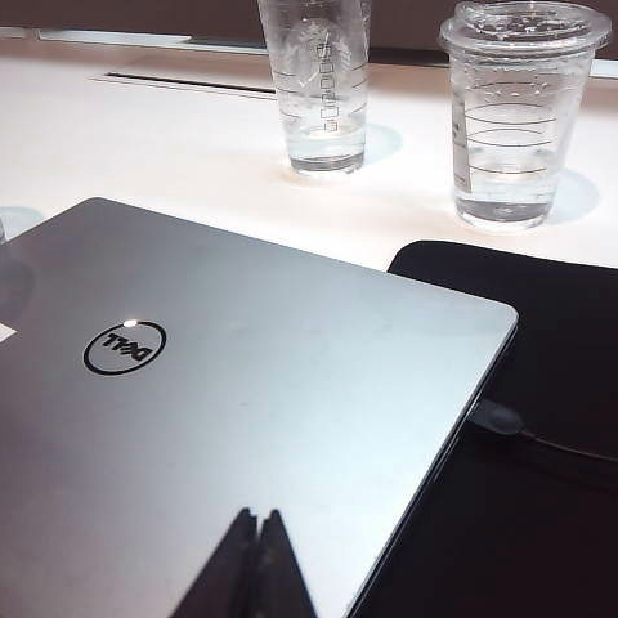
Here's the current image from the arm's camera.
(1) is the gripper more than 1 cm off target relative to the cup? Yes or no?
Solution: Yes.
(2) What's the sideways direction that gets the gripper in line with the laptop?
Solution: Left.
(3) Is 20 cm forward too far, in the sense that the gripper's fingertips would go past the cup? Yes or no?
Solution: No.
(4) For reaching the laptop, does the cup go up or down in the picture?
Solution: Down.
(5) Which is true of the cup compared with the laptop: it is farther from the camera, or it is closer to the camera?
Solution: Farther.
